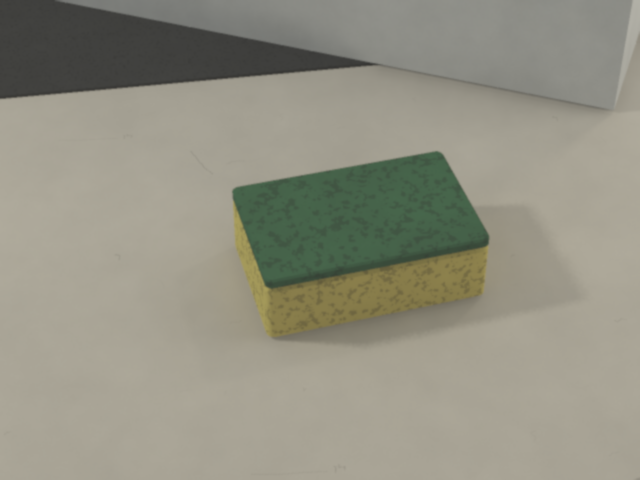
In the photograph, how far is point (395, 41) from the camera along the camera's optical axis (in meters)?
0.839

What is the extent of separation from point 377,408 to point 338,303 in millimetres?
59

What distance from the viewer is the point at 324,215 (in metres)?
0.688

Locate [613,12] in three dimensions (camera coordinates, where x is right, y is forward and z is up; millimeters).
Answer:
(165, 776, 128)

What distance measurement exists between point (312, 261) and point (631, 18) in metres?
0.259

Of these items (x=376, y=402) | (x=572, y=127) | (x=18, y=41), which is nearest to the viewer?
(x=376, y=402)

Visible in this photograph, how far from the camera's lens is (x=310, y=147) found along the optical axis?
79.5 centimetres

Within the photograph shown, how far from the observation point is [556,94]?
82.4cm

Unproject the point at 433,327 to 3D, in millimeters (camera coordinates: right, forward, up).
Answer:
(56, 686, -43)

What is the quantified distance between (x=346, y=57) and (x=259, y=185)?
181mm

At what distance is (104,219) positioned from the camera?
2.453ft

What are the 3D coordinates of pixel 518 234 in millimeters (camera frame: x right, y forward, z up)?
(106, 738, 3)

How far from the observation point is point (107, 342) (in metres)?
0.678

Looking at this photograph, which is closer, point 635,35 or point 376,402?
point 376,402

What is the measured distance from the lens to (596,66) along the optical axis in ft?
2.632

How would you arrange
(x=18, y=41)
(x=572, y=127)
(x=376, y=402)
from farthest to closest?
(x=18, y=41)
(x=572, y=127)
(x=376, y=402)

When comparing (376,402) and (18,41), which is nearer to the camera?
(376,402)

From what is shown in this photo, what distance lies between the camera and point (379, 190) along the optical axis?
27.68 inches

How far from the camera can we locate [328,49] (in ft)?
2.820

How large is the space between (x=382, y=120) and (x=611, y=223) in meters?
0.152

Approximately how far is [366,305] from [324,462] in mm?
93

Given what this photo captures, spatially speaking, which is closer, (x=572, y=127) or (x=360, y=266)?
(x=360, y=266)

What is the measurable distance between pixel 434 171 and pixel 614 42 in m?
0.152
